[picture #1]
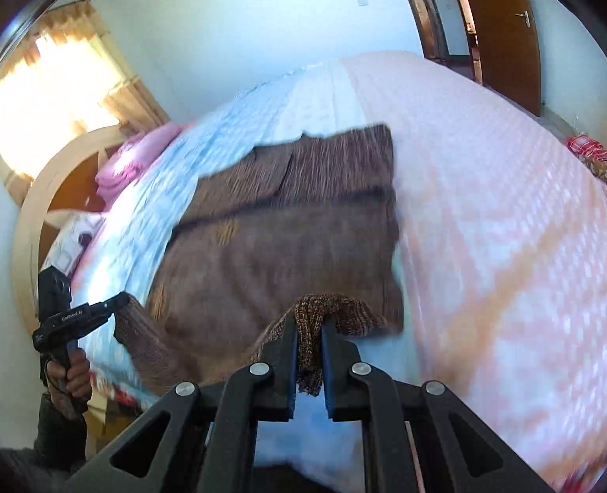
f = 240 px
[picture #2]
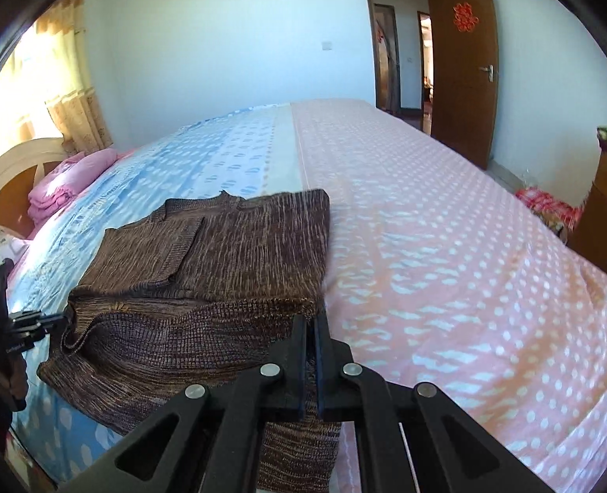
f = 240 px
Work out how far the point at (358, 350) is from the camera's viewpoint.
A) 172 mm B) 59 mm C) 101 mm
A
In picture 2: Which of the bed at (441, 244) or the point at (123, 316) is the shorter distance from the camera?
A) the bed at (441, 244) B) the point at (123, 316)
B
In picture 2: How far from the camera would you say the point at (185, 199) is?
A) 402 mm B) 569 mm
A
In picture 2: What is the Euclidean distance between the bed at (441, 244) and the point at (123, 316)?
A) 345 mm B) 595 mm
A
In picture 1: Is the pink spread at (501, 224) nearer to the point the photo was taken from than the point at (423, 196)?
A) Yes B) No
A
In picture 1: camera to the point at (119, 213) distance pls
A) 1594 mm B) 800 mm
B
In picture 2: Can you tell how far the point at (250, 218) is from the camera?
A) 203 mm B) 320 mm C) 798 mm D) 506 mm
B
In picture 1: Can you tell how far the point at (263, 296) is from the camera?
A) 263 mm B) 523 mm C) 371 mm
A
